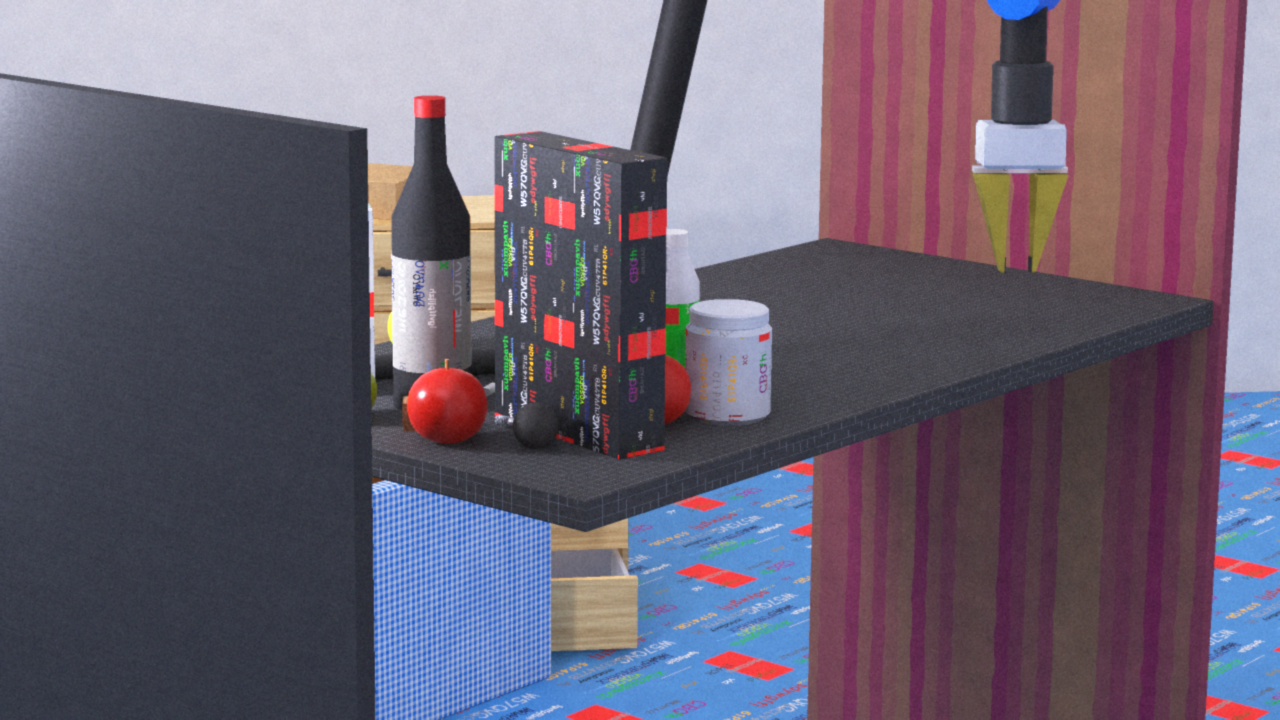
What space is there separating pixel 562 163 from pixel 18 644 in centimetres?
65.3

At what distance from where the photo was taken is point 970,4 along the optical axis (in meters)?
3.41

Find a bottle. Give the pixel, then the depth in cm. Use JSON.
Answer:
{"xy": [430, 260], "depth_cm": 269.5}

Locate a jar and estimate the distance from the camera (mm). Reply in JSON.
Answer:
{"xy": [729, 362], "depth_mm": 2675}

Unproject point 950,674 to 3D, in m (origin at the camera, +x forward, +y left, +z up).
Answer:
(3.604, -0.395, -0.400)

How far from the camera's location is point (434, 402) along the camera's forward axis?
2587 millimetres

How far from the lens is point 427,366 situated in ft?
8.92

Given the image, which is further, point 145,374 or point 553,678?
point 553,678

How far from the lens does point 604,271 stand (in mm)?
2552

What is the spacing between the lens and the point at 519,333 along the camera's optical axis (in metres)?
2.67

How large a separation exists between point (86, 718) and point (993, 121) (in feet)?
3.29

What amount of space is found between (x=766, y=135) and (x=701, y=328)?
11.341 feet

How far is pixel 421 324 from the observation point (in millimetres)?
2710

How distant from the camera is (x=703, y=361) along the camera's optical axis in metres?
2.68

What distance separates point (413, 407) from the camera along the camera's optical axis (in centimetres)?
260.1

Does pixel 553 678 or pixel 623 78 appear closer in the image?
pixel 553 678

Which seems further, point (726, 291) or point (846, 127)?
point (846, 127)

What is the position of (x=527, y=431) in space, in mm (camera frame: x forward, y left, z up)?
(2586, 103, -65)

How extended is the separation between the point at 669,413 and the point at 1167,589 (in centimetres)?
95.2
